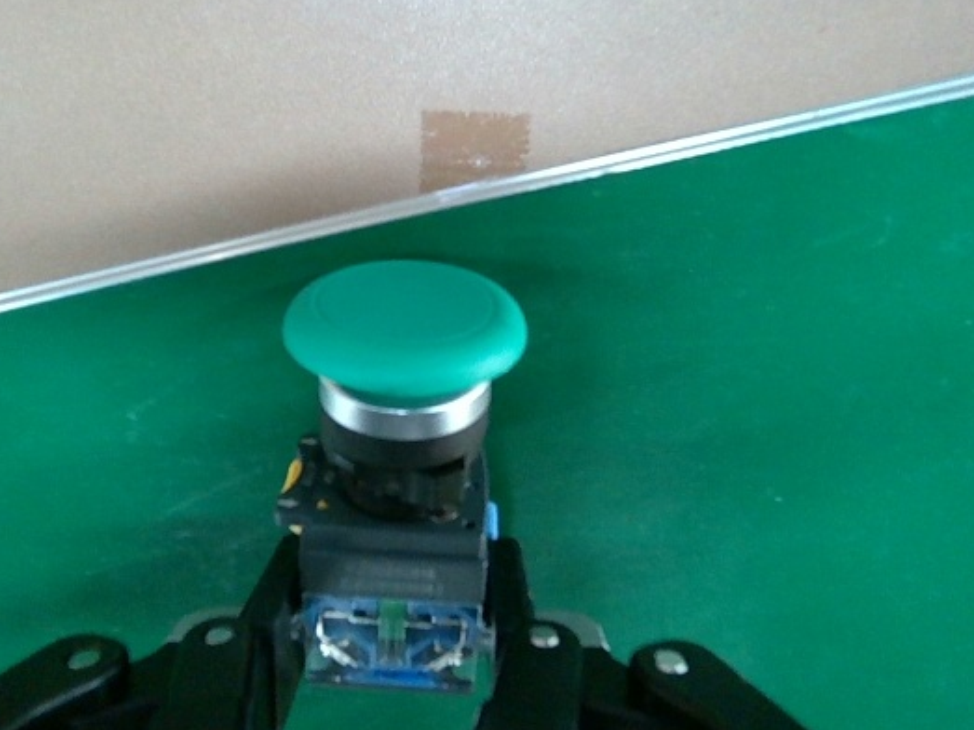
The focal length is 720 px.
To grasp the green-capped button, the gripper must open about 4.1 centimeters.
